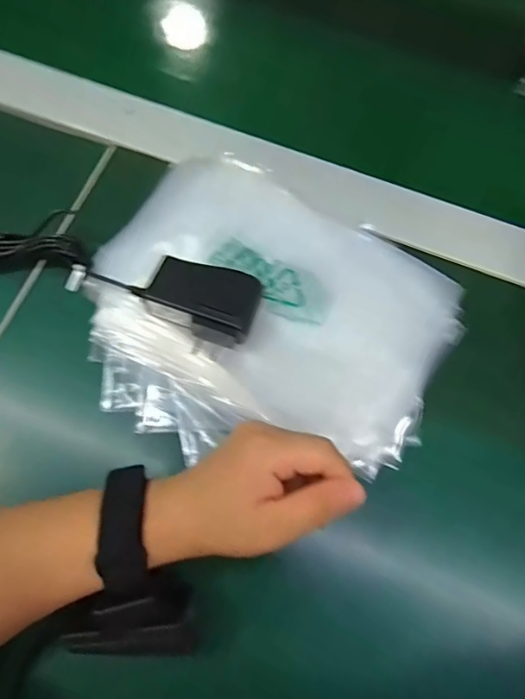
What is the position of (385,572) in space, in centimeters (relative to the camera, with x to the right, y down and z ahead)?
(10.7, 19.5, 44.2)

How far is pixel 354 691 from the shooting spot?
0.413 meters

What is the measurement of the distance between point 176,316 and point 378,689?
1.116ft

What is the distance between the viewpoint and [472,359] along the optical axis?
1.469 feet

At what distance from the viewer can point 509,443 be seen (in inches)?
16.80

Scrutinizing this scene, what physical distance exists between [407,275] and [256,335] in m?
0.120

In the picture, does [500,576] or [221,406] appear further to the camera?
[500,576]

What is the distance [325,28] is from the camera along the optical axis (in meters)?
0.412

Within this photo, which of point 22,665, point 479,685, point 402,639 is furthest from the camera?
point 402,639

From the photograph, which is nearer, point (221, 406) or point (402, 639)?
point (221, 406)

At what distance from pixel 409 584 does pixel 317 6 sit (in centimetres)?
48.3

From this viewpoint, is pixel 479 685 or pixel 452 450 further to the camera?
pixel 452 450

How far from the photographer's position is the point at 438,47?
41.8 centimetres

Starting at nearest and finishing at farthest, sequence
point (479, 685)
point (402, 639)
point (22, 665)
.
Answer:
point (22, 665)
point (479, 685)
point (402, 639)

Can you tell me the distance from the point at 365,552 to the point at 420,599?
0.056 metres

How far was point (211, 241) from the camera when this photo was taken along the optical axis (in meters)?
0.375

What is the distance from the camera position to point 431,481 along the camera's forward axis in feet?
1.479

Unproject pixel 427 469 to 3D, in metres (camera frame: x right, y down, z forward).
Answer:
(0.148, 0.108, 0.454)

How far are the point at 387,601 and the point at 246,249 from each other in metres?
0.318

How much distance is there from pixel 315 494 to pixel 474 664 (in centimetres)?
24.5

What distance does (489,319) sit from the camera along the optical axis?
44.0cm

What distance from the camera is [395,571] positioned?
439 mm

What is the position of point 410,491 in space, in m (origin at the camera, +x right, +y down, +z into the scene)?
(0.133, 0.128, 0.456)
